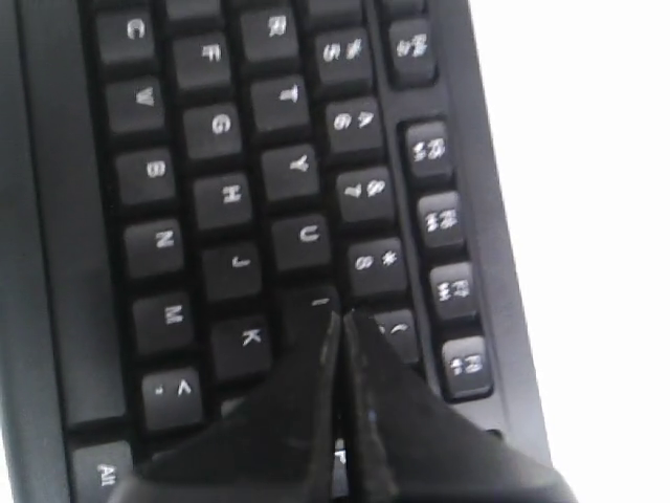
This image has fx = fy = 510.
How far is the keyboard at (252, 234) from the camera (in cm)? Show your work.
Physical size ~ 12.1 cm
Edges: (46, 256), (501, 208)
Size in the image = sqrt((501 - 46)**2 + (256 - 208)**2) = 458 px
Distance = focal length * physical size / size in the image = 510 * 12.1 / 458 = 13.5 cm
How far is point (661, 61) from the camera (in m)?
0.17
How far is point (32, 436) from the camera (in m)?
0.13
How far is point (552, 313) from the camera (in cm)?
15.9
